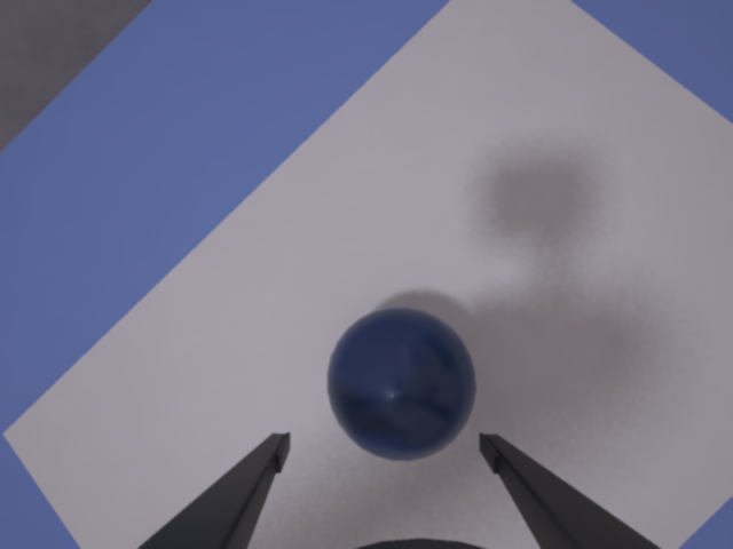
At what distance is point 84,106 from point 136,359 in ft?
0.56

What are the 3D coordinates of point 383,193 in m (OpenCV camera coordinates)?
(0.010, -0.047, 0.219)

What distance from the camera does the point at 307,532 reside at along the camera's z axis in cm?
20.2

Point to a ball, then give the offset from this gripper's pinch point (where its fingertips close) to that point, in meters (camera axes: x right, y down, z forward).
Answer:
(401, 383), offset (0.006, -0.022, -0.003)

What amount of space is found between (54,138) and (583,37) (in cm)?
33.5

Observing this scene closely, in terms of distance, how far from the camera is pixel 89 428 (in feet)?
0.73

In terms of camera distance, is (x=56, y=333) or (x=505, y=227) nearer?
(x=505, y=227)

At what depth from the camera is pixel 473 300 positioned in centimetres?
20.6

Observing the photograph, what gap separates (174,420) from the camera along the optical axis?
0.713 feet

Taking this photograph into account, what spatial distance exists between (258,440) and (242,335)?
0.193ft

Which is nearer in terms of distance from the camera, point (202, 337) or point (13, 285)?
point (202, 337)

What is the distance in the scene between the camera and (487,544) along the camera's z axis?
19.1cm

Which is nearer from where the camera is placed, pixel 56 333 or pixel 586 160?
pixel 586 160

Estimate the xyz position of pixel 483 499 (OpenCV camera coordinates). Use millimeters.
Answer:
(60, 115, 194)

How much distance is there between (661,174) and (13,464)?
0.41 m

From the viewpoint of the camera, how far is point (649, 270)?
198 millimetres

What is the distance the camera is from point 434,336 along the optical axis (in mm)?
152

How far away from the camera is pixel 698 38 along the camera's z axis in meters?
0.21
